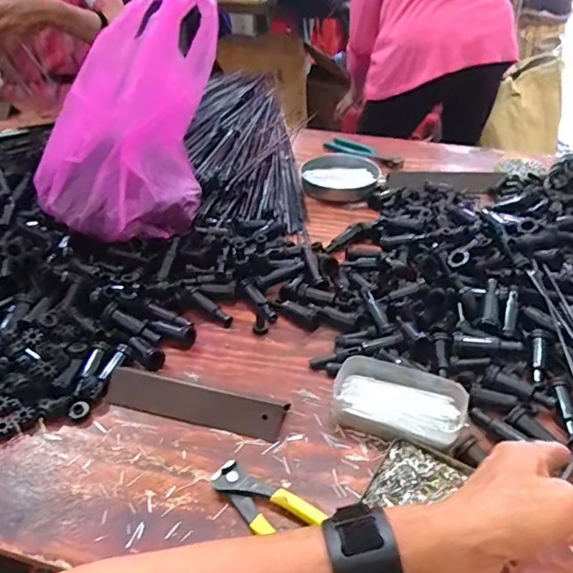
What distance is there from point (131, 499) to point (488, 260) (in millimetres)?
473

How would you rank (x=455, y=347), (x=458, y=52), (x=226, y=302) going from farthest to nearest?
1. (x=458, y=52)
2. (x=226, y=302)
3. (x=455, y=347)

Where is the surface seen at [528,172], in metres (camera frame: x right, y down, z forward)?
(0.403, -0.189, 0.862)

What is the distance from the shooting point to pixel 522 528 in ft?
0.855

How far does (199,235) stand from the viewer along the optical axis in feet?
2.223

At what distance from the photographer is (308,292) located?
1.992 feet

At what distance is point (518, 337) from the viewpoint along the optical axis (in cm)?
53.7

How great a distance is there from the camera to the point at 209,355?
0.556 m

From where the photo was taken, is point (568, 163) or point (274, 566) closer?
point (274, 566)

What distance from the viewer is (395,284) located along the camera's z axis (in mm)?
622

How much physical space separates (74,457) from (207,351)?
17.2cm

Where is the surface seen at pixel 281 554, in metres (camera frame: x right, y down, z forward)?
(-0.003, 0.140, 0.255)

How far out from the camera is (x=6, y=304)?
57.9cm

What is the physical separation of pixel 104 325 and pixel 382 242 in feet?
1.232

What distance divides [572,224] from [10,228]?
720 mm

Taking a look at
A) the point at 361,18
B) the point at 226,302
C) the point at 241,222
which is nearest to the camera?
the point at 226,302

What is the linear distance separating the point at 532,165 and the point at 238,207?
53.1cm

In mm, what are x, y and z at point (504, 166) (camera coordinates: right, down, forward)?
(369, -202, 877)

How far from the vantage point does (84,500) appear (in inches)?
16.59

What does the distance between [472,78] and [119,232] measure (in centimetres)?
113.1

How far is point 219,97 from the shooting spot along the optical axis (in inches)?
40.87

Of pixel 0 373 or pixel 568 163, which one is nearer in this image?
pixel 0 373

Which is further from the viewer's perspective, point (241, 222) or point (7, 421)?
point (241, 222)
